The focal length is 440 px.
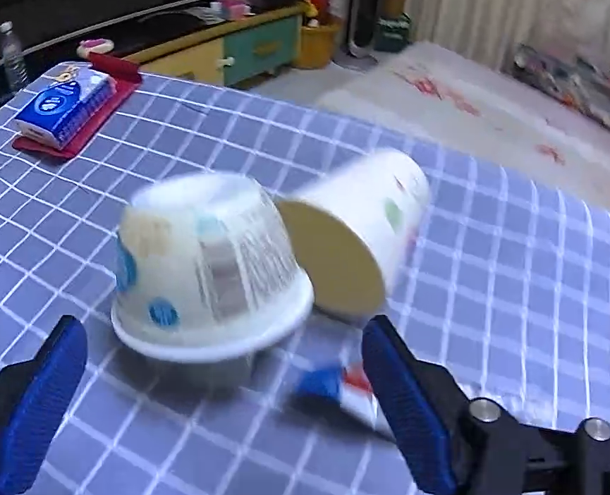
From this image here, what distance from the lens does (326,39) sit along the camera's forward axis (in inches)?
78.94

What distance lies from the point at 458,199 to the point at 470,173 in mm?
27

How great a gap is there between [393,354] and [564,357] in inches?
7.46

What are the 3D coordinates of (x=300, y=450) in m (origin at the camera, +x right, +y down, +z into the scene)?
(0.001, 0.090, 0.178)

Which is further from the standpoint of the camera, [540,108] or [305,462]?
[540,108]

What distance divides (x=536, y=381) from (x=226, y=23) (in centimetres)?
163.1

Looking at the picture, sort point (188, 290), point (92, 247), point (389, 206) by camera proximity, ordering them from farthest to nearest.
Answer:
point (92, 247)
point (389, 206)
point (188, 290)

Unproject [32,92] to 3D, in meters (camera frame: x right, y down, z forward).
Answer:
(-0.264, -0.152, 0.345)

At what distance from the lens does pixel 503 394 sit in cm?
20.5

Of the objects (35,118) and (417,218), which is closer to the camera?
(417,218)

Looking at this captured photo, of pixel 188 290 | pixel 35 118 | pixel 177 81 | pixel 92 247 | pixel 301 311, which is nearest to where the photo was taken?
pixel 188 290

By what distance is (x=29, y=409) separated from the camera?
6.8 cm

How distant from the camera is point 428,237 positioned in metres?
0.273

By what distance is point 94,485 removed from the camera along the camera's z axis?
14.9cm

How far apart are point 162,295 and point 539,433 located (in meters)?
0.131

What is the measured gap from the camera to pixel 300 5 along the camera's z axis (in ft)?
5.927

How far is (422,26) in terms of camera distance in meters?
2.354

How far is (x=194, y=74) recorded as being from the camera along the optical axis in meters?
1.494

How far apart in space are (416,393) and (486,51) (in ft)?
8.737

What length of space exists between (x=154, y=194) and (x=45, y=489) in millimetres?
140

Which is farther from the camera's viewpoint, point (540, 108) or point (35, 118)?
point (540, 108)

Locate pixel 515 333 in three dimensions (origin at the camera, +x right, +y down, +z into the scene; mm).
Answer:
(126, 51, 232)

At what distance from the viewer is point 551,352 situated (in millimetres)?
224
